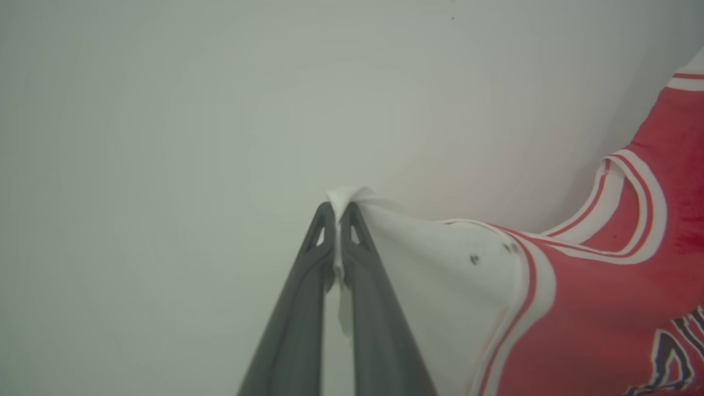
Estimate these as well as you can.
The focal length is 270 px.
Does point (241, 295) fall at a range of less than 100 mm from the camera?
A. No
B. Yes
A

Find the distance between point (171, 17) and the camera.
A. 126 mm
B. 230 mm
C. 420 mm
B

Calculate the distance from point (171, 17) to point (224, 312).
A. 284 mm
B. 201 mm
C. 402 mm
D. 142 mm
A

